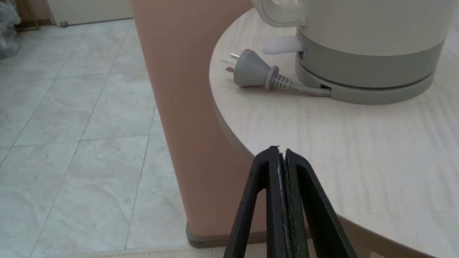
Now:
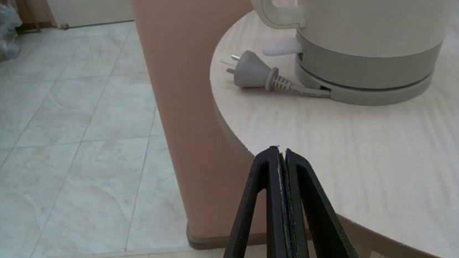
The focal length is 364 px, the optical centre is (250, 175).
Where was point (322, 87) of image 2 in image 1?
[322, 85]
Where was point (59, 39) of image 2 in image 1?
[59, 37]
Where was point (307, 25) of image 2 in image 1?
[308, 23]
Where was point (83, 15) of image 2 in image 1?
[82, 12]
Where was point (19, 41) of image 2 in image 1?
[18, 38]
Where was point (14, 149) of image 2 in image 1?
[13, 148]
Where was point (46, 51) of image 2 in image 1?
[45, 49]
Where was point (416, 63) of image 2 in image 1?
[418, 61]
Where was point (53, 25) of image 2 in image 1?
[53, 22]
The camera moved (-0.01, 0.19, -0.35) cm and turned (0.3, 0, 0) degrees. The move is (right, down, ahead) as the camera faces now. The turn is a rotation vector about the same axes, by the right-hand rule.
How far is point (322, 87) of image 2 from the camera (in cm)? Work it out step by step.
In image 1: (322, 85)
Lens distortion: small
With the camera's turn undone = (322, 85) rotated by (-0.3, 0, 0) degrees = (322, 87)
Parallax in x = 322 − 322 = 0 px, too small to triangulate
Estimated depth ≈ 35.4 cm
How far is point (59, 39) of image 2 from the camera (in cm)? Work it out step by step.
In image 1: (59, 37)
Lens distortion: small
With the camera's turn undone = (59, 37) rotated by (-0.3, 0, 0) degrees = (59, 39)
Parallax in x = 59 − 59 = 0 px, too small to triangulate
Estimated depth ≈ 228.5 cm
